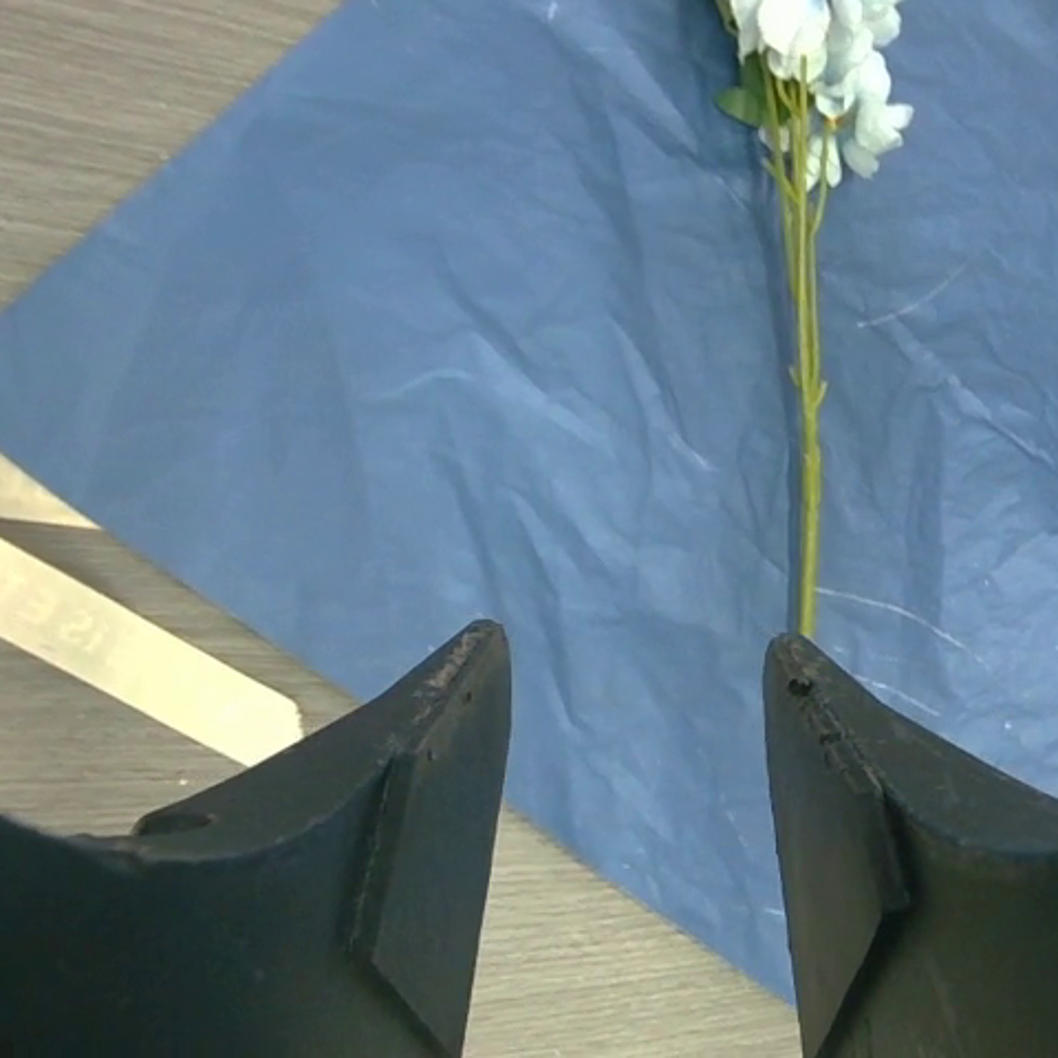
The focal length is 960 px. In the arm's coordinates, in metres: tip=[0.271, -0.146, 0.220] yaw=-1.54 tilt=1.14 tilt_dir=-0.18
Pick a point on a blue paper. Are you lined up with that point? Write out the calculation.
Blue paper: at (384, 373)
Spot straight below the gripper: (395, 703)
Gap right in the picture ≈ -0.011 m
Gap up in the picture ≈ 0.117 m
Picture right, in the arm's axes = (cos(yaw), sin(yaw)) = (cos(-1.54), sin(-1.54)) = (0.031, -1.000)
Picture up, in the arm's axes = (-sin(yaw), cos(yaw)) = (1.000, 0.031)
Move = gap right × picture right + gap up × picture up = -0.011 × (0.031, -1.000) + 0.117 × (1.000, 0.031) = (0.117, 0.015) m
New position = tip + move = (0.271, -0.146) + (0.117, 0.015) = (0.388, -0.131) m
Length of the move = √(0.117² + 0.015²) = 0.118 m
Lined up (within 0.02 m)? 0.118 ≥ 0.02, so no
